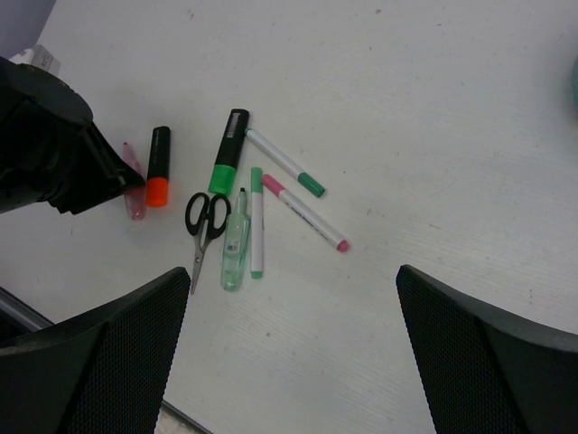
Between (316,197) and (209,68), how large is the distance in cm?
23.5

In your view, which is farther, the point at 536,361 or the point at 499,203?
the point at 499,203

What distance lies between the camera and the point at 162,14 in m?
0.51

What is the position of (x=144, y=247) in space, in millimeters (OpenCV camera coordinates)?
(-186, 30, 434)

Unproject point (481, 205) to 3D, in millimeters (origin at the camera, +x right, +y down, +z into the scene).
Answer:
(169, -15, 321)

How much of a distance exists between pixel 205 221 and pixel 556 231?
34.6cm

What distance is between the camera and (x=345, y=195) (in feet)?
1.20

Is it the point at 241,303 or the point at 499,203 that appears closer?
the point at 499,203

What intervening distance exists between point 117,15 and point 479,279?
0.62 m

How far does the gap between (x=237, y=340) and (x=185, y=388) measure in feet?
0.26

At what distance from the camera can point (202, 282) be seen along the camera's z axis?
39.7 cm

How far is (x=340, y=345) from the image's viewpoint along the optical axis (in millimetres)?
336

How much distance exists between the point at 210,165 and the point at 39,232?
0.938ft

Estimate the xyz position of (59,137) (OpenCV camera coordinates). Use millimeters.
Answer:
(-173, -62, 257)

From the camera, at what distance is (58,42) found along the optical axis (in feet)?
1.90

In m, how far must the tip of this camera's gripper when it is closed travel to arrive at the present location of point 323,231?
0.21

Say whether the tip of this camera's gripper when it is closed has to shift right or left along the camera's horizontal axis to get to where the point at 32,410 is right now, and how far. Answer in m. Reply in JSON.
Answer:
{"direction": "left", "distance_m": 0.045}

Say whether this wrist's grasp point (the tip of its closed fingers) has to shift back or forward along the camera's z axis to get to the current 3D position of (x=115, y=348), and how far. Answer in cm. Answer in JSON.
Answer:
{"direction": "back", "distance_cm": 6.1}

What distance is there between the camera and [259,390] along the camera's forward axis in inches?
13.83

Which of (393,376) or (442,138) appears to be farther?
(442,138)

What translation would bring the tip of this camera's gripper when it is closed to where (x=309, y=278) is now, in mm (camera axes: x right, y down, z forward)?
(15, 38, 210)

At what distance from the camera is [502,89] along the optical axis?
0.34 m

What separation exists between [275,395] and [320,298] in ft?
0.34

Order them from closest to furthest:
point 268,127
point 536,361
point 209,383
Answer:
point 536,361, point 209,383, point 268,127

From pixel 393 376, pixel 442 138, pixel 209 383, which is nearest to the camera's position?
pixel 393 376

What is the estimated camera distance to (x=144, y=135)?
1.550 feet

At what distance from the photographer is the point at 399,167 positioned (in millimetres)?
353
